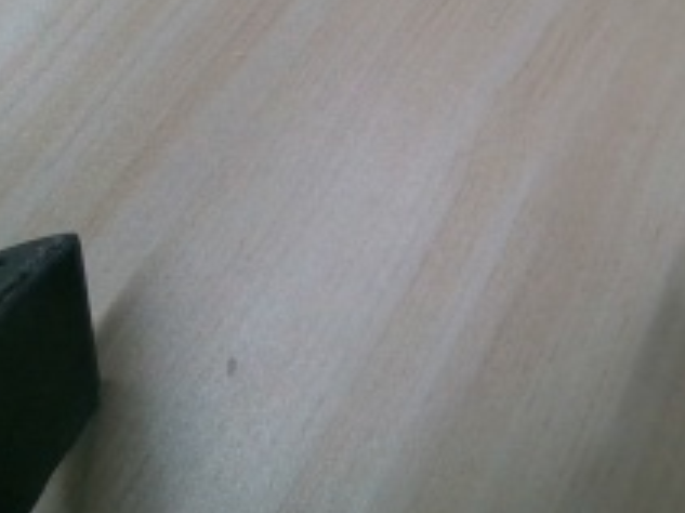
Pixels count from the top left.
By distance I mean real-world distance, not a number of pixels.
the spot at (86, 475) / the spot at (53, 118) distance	5.9 centimeters
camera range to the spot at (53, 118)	11.9 centimeters
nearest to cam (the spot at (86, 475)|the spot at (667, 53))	the spot at (86, 475)
